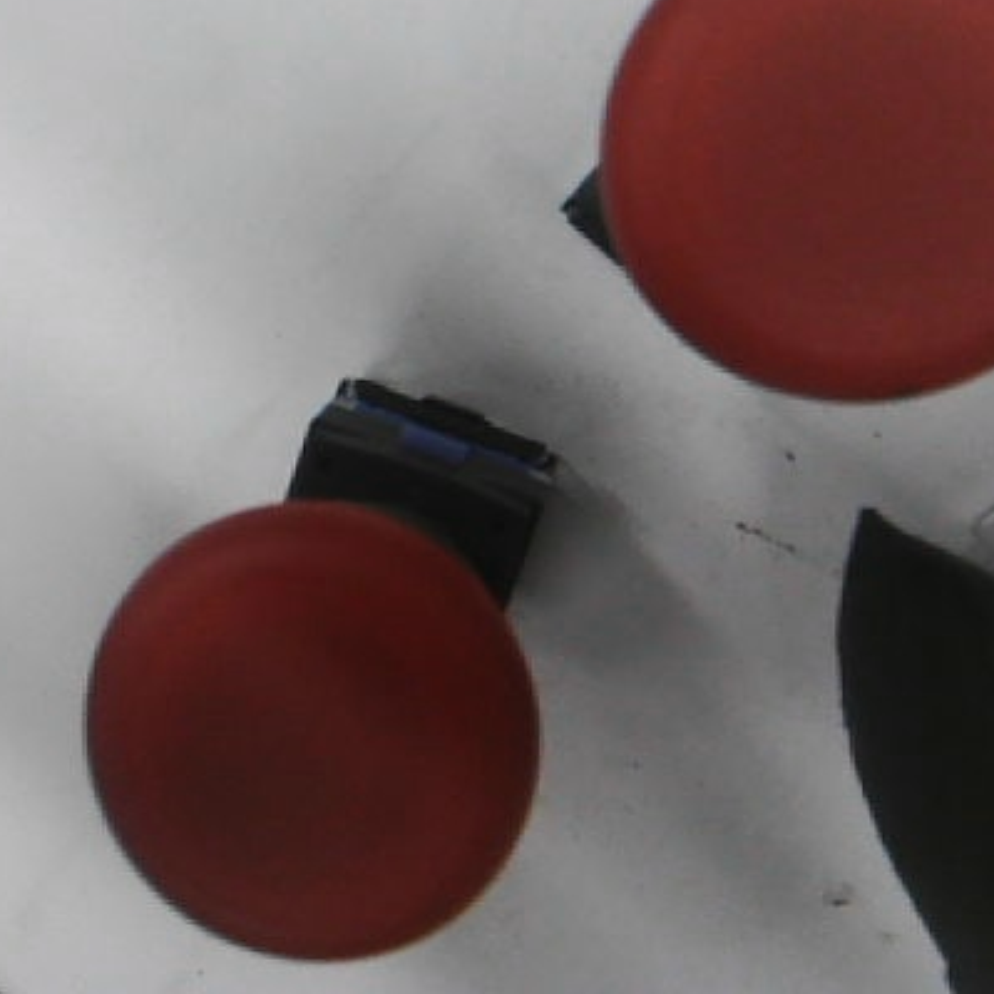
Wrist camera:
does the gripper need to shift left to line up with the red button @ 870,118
No
